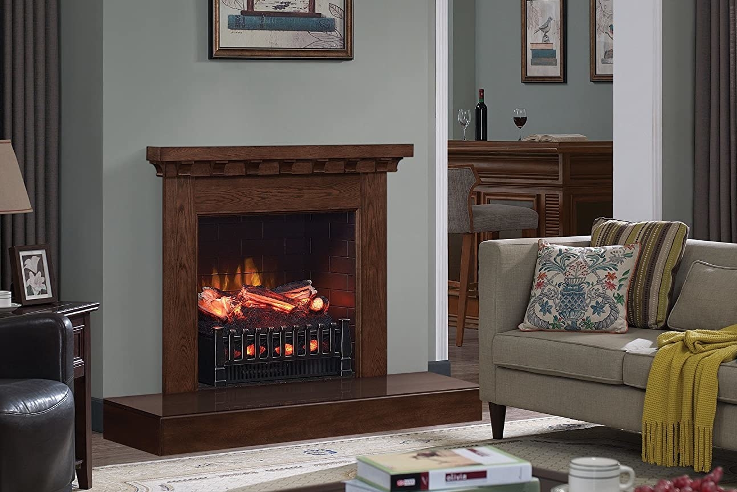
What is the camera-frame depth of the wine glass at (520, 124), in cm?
928.1
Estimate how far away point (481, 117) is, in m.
9.281
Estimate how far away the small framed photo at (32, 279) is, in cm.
496.1
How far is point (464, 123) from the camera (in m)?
9.250
